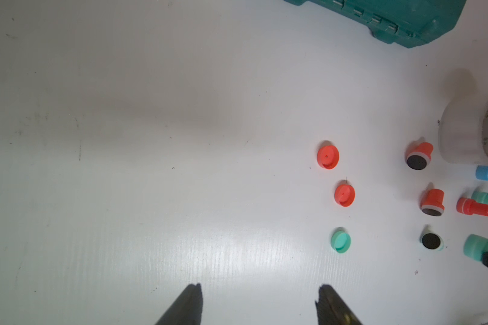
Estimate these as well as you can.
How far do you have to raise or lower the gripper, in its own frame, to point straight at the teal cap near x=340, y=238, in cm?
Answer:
down: 9.5 centimeters
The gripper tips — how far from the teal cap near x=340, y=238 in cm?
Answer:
20.0 centimeters
